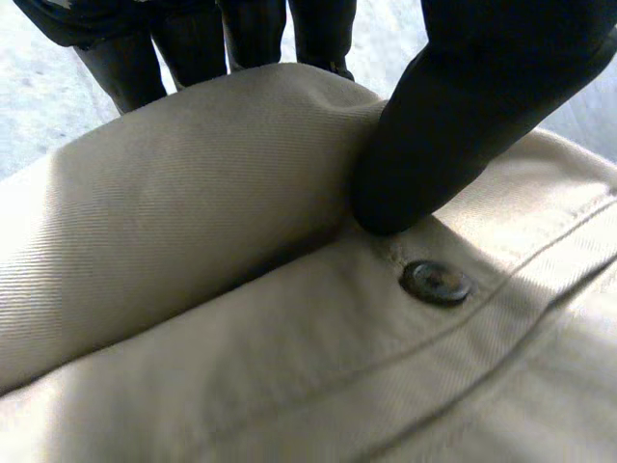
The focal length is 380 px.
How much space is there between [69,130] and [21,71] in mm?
98

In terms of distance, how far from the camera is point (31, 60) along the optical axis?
0.528m

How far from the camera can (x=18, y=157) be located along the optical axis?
1.648 feet

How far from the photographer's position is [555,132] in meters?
1.042

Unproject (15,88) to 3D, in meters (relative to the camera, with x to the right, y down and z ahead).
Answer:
(-0.403, -0.201, 0.515)

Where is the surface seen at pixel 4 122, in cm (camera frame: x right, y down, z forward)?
(-40.8, -15.0, 50.2)

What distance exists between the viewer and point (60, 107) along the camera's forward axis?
534 millimetres

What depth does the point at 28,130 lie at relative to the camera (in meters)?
0.513

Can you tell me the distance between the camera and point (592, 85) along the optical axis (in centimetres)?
116.9

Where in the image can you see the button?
[436,282]

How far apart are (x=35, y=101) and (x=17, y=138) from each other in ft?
0.192

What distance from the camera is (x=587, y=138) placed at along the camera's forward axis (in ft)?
3.636

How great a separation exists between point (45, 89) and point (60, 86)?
1.9 centimetres

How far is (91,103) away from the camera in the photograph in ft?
1.812
